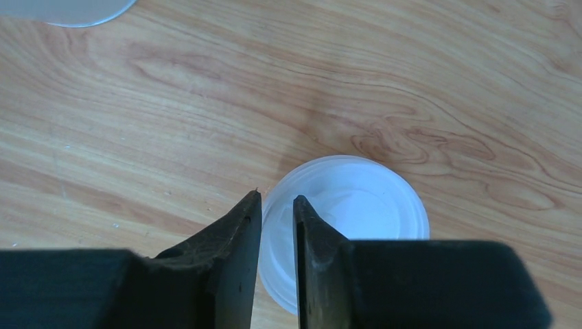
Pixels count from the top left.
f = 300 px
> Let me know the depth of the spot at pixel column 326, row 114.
16.3 centimetres
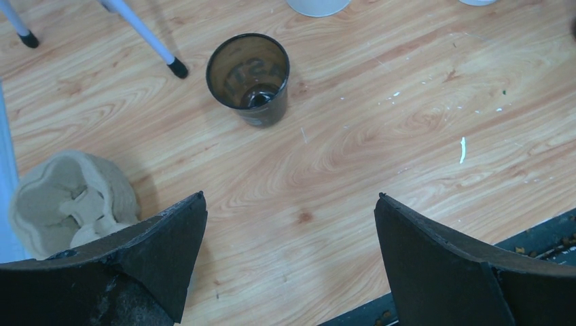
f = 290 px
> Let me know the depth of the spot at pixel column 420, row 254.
9.8 centimetres
